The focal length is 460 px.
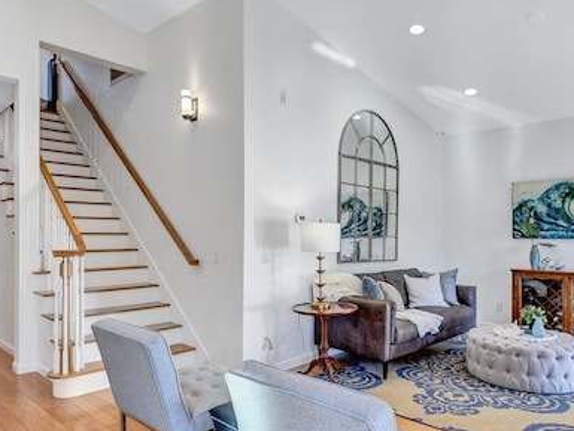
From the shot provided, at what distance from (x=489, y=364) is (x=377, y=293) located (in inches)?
45.9

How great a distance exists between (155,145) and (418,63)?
9.87 feet

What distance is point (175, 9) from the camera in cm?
484

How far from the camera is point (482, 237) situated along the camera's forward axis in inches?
247

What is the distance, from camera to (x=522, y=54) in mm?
4430

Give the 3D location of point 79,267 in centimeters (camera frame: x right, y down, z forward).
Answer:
(-171, 44, 382)

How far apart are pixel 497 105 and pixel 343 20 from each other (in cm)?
231

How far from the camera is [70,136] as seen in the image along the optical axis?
6.91 meters

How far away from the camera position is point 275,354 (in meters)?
4.31

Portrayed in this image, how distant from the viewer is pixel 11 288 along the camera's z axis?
503 centimetres

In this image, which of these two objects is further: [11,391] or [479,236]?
[479,236]

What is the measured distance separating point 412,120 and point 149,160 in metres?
3.45

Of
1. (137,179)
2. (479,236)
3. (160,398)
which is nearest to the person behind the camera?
(160,398)

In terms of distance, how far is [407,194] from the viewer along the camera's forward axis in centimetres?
611

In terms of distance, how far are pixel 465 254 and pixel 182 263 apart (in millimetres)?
3992

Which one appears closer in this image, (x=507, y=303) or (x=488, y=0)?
(x=488, y=0)

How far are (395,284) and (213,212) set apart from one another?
7.25 feet

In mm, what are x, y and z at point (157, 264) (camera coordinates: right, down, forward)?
(-1411, 545, 5034)

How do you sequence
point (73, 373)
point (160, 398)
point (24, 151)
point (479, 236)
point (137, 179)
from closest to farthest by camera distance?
point (160, 398) → point (73, 373) → point (24, 151) → point (137, 179) → point (479, 236)

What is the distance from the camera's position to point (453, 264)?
6491 millimetres

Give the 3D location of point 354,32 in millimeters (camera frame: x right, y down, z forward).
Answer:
(681, -1836, 4664)

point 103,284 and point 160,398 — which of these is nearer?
point 160,398

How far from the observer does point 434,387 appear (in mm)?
3809
